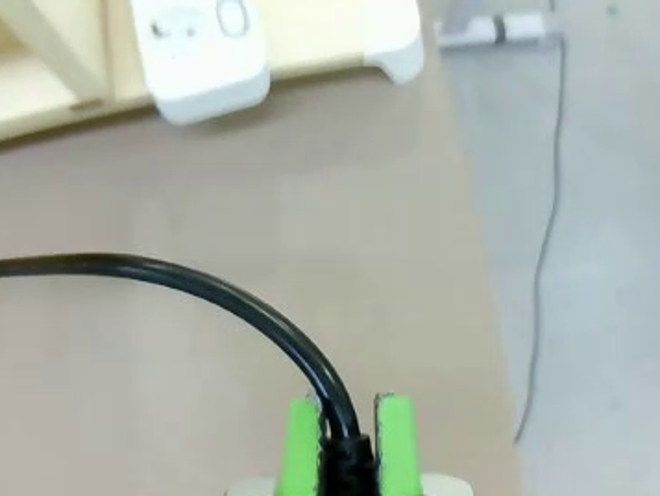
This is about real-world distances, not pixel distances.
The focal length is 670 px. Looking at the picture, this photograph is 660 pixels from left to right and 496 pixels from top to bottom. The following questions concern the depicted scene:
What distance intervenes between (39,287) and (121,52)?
0.549 ft

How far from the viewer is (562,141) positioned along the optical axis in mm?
1391

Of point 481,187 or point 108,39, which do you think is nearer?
point 108,39

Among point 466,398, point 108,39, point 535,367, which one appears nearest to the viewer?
point 108,39

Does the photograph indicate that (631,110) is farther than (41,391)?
Yes

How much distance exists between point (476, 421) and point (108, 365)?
24.7 cm

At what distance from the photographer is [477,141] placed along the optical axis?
1387mm

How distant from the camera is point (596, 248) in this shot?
1363 mm

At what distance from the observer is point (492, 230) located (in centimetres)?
136.5

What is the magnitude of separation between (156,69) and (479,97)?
114.4 centimetres

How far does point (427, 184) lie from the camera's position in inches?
17.59

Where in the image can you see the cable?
(115,269)

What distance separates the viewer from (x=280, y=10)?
0.409m

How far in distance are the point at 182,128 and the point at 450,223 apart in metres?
0.193

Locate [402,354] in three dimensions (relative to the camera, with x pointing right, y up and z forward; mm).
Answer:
(47, -69, 432)

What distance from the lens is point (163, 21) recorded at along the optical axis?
0.363m

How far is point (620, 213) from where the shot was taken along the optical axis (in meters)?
1.375

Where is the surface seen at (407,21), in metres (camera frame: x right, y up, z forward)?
(0.049, 0.143, 0.406)
